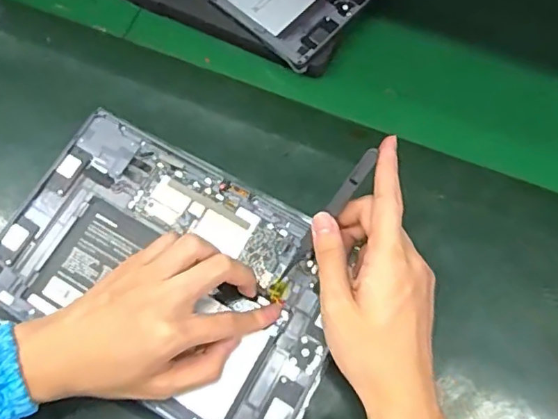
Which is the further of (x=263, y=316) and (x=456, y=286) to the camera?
(x=456, y=286)

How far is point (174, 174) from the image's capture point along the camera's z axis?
41.6 cm

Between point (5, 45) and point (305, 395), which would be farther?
point (5, 45)

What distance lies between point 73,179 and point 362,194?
22.7cm

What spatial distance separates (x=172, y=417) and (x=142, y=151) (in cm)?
19.8

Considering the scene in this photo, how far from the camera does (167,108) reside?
487 mm

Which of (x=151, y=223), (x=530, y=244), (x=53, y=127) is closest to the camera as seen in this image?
(x=151, y=223)

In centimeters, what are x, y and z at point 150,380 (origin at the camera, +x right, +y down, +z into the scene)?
(-8.2, 10.7, 34.1)

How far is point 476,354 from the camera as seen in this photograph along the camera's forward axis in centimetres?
43.1

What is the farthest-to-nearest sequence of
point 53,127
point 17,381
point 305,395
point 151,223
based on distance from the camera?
point 53,127 > point 151,223 > point 305,395 > point 17,381

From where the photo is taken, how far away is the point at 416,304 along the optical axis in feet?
1.085

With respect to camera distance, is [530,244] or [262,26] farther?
[262,26]

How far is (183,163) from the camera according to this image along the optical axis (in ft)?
1.373

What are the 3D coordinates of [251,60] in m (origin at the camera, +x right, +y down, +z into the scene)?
(-0.028, -0.147, 0.513)

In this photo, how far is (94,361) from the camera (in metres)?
0.327

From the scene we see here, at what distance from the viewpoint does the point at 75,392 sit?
1.117ft

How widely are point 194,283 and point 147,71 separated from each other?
0.267 metres

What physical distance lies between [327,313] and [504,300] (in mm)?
194

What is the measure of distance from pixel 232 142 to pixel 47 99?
19.3cm

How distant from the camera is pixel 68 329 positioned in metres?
0.339

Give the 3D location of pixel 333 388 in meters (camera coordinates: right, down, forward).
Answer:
(0.040, 0.133, 0.408)

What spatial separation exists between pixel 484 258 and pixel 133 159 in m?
0.301

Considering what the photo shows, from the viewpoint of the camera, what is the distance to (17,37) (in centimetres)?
53.0
